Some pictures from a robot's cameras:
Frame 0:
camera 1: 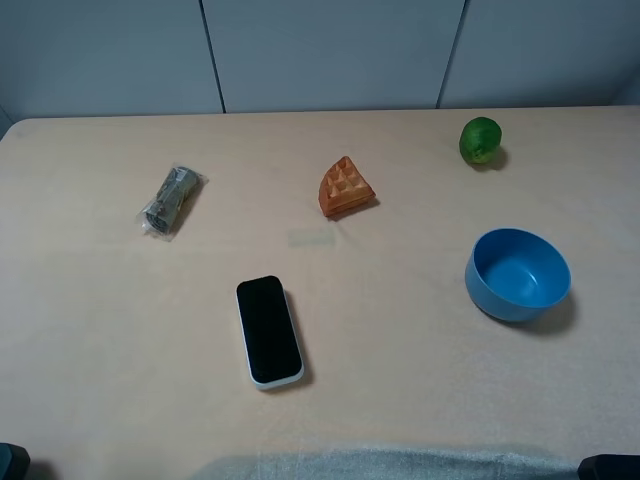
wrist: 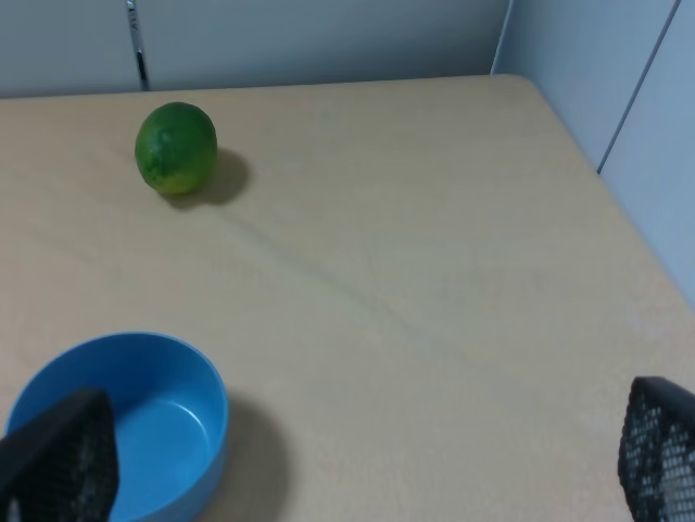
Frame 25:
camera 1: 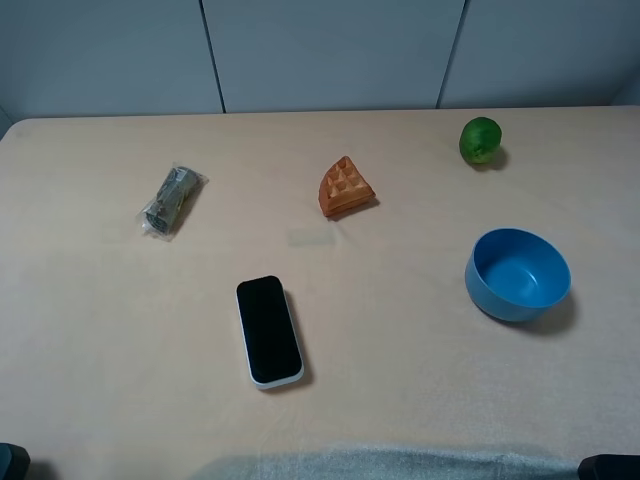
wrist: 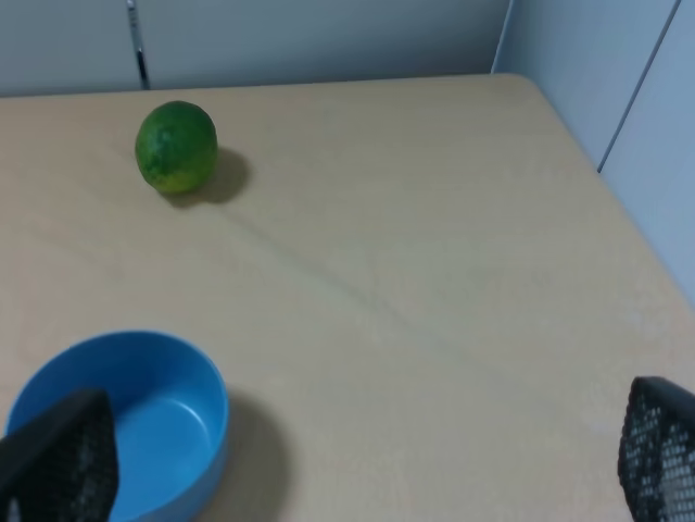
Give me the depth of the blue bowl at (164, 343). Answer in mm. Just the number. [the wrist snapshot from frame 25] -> 388
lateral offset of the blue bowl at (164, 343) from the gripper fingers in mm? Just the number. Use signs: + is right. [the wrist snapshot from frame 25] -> -103
